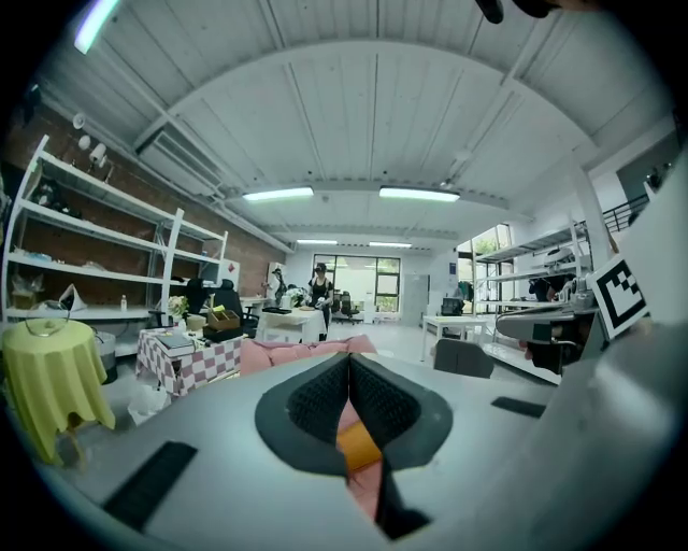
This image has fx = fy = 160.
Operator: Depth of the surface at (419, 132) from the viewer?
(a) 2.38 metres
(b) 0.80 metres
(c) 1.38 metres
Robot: c
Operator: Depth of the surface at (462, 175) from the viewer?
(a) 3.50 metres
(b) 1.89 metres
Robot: b
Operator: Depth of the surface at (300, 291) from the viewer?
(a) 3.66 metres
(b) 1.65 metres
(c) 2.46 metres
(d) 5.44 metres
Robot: c
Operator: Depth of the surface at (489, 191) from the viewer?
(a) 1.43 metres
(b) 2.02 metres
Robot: b
